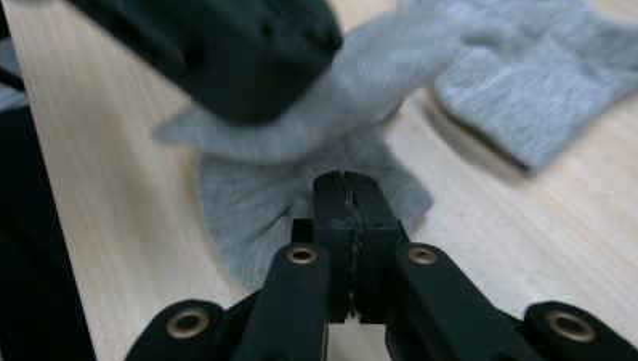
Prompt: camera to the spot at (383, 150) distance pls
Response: About 11.4 cm.

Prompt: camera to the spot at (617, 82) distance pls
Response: About 12.5 cm.

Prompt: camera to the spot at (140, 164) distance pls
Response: About 13.6 cm.

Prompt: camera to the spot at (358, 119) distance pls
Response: About 6.9 cm.

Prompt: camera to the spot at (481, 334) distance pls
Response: About 4.4 cm.

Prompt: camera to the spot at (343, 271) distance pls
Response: About 7.0 cm.

